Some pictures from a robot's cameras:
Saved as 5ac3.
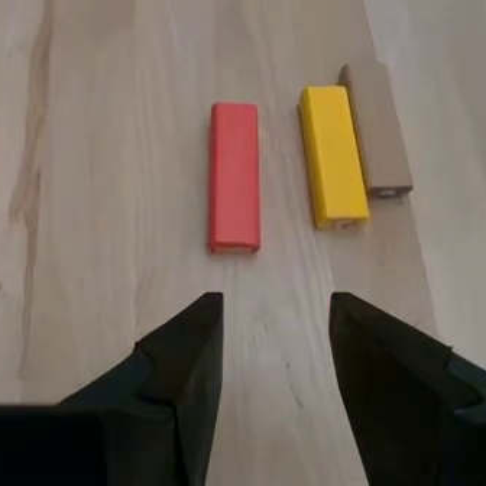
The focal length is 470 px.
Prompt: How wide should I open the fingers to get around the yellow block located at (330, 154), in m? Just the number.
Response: 0.027

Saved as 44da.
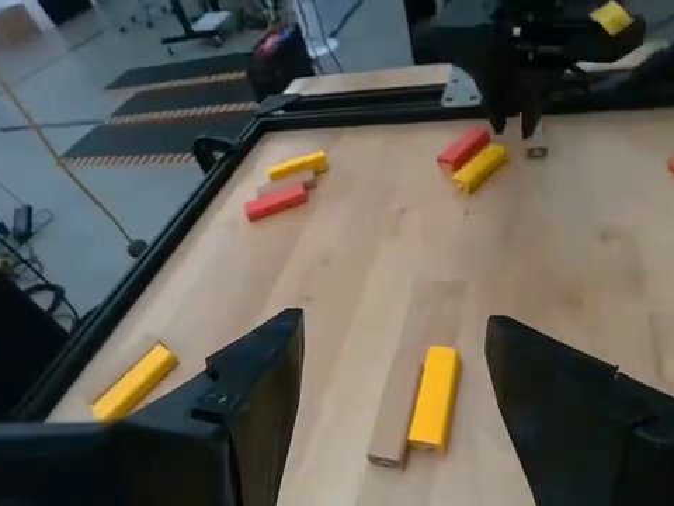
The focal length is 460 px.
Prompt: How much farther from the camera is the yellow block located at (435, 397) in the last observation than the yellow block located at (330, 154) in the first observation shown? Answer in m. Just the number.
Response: 0.087

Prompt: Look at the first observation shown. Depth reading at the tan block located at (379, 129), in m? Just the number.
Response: 0.241

